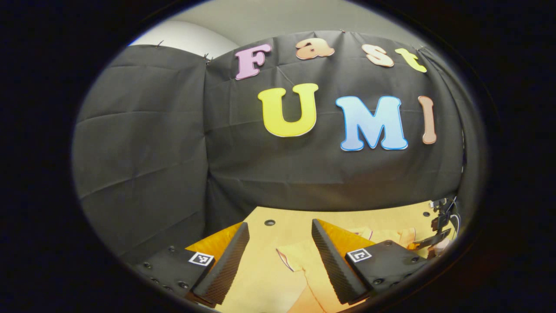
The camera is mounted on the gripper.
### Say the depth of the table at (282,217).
72.1 centimetres

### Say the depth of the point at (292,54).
80.0 centimetres

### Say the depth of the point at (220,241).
9.3 centimetres

